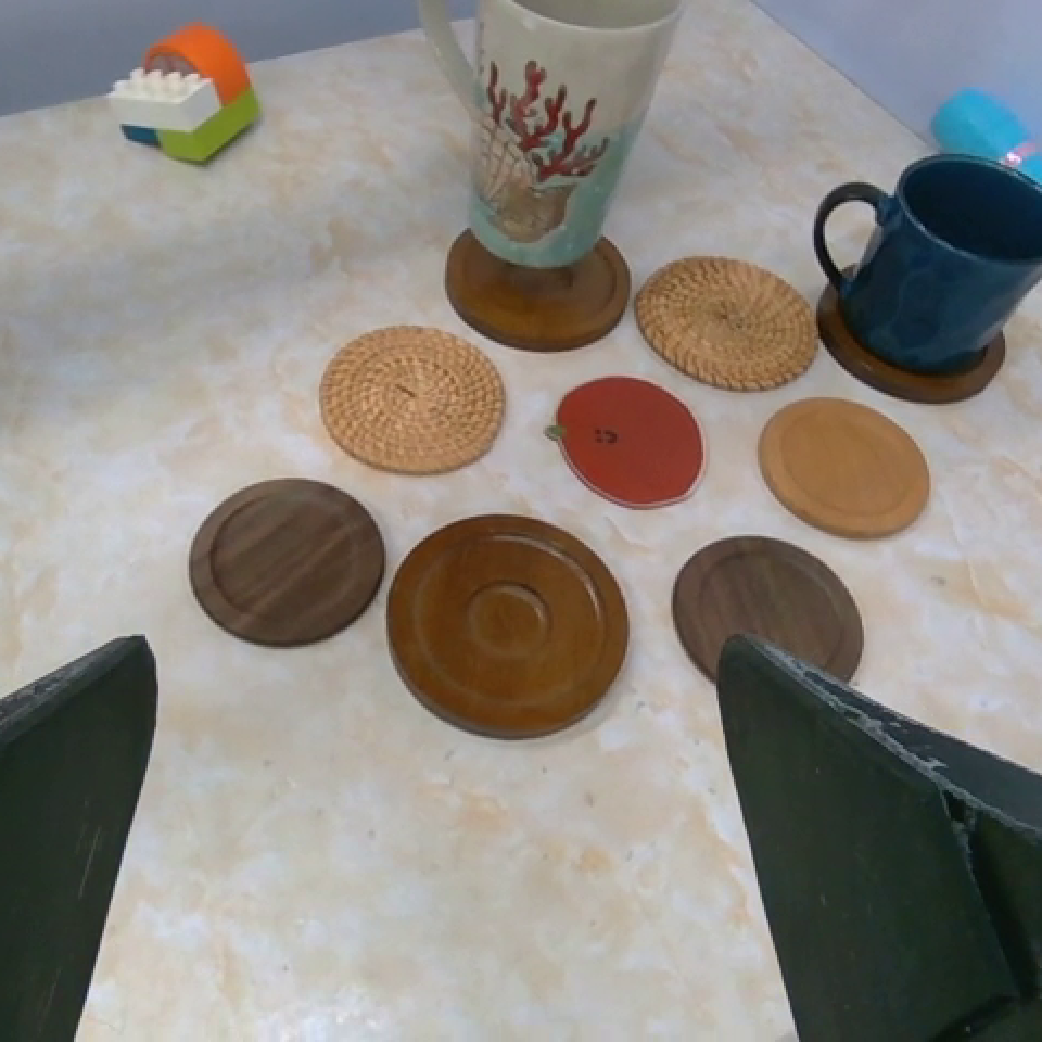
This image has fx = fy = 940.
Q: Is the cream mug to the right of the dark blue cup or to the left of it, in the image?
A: left
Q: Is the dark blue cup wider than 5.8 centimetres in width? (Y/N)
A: Y
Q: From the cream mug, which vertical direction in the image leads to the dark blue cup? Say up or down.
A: down
